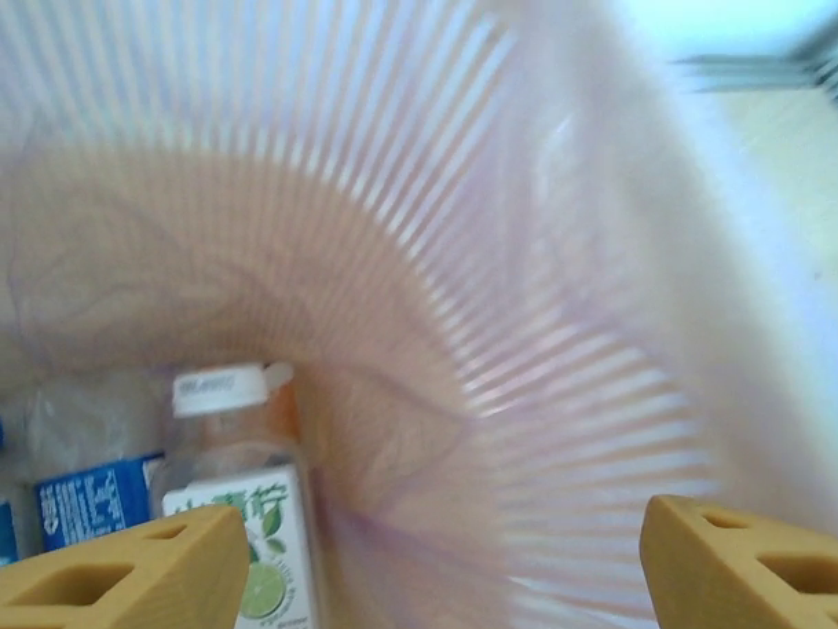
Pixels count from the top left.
(1) Would the bin at x=551, y=344 sit on the right once the photo is rotated through 180 degrees?
Solution: no
(2) If the lime label at x=269, y=585 were moved to the opposite side of the gripper, would it then be to the left of the gripper from the camera's view?
Solution: no
